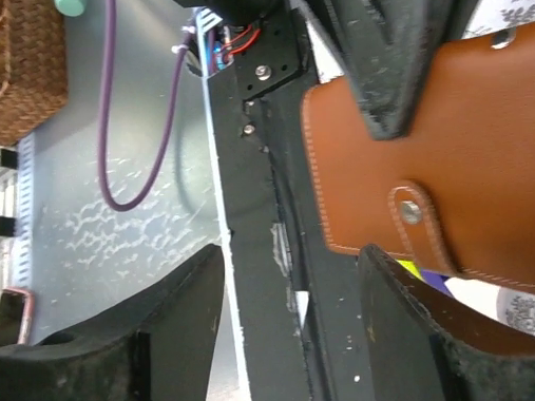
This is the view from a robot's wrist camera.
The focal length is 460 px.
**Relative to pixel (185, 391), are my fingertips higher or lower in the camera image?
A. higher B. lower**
A

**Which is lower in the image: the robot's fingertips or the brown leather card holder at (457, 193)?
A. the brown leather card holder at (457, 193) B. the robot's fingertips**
B

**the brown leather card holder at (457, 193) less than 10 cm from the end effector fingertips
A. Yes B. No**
A

